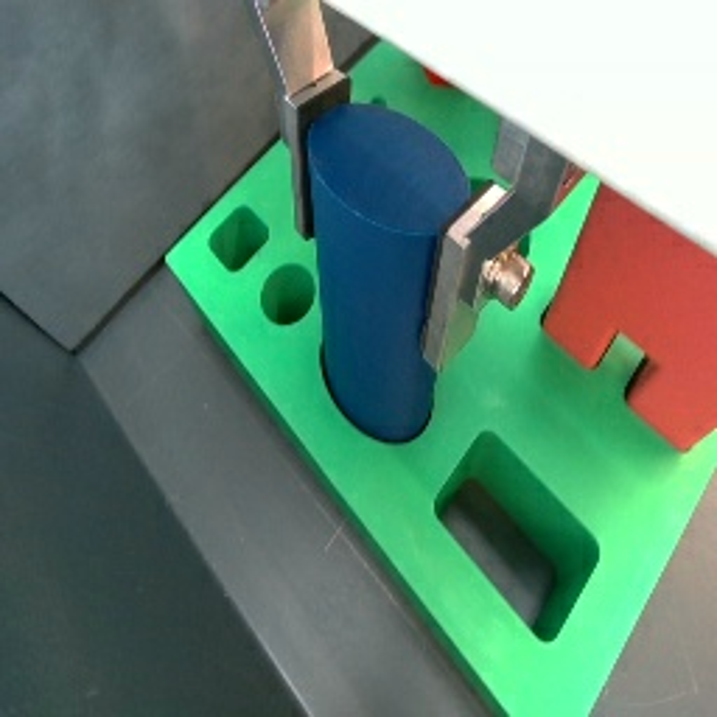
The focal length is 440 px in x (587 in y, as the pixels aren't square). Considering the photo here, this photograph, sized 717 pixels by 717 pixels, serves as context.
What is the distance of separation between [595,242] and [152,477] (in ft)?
0.731

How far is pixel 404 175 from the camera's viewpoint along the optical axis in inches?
5.20

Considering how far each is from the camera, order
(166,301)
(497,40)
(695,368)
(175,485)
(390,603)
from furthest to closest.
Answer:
(166,301) → (175,485) → (390,603) → (695,368) → (497,40)

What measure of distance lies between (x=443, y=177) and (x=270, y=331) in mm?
101

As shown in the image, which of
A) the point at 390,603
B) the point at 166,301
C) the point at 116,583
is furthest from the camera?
the point at 166,301

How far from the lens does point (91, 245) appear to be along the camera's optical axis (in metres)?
0.268

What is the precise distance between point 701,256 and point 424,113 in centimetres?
15.6

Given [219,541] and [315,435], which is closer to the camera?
[315,435]

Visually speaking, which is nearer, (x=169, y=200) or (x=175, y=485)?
(x=175, y=485)

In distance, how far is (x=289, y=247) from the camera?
0.720 feet

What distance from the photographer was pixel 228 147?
302mm

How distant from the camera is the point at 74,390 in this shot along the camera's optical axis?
24.0cm

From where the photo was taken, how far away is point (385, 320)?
0.460 ft

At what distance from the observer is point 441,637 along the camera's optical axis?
0.554 ft

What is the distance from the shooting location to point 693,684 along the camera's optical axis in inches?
7.04

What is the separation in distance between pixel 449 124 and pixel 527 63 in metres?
0.180

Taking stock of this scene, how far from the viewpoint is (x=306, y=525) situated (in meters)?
0.219

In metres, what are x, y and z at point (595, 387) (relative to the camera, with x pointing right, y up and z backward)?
(0.099, -0.008, -0.177)

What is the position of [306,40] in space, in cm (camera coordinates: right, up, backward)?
(-1.4, 7.5, -13.6)

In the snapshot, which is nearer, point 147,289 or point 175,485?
point 175,485

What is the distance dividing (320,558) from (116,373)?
152 mm

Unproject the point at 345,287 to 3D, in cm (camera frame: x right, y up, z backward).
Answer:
(-0.1, 1.8, -14.0)

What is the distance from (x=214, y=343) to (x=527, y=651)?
201mm
